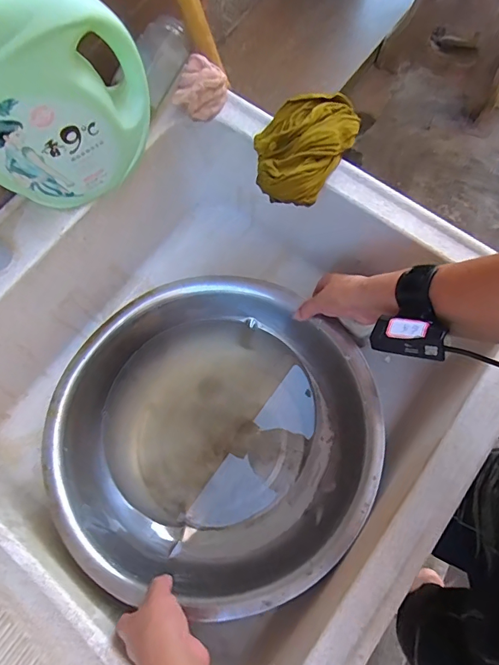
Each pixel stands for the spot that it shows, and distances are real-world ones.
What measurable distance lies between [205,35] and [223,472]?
58.7 cm

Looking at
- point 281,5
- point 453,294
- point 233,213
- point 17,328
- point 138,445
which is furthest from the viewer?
point 281,5

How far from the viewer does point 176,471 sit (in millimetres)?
622

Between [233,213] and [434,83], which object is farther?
[434,83]

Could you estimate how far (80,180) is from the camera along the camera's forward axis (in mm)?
483

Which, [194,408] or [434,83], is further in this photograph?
[434,83]

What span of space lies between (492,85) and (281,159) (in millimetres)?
1318

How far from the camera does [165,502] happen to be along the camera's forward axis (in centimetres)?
59.8

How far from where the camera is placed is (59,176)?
0.461 meters

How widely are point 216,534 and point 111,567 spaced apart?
0.493ft

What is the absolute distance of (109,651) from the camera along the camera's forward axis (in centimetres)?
41.6

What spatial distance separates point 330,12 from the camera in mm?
1500

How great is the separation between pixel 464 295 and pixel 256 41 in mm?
1396

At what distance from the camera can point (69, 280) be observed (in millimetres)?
567

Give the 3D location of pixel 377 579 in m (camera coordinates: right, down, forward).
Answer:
(0.119, 0.230, 0.394)

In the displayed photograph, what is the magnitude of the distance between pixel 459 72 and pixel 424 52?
0.142 meters

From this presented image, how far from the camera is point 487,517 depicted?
0.496m

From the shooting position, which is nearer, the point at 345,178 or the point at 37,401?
the point at 345,178

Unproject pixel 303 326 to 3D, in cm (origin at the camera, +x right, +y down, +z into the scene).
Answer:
(7.5, -0.8, 59.8)

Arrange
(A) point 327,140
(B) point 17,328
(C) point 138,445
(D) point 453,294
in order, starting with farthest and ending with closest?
(C) point 138,445
(B) point 17,328
(A) point 327,140
(D) point 453,294

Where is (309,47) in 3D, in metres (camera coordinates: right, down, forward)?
(0.206, -0.986, 1.504)

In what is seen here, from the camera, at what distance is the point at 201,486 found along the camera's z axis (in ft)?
2.011

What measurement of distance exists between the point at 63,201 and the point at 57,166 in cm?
5.1
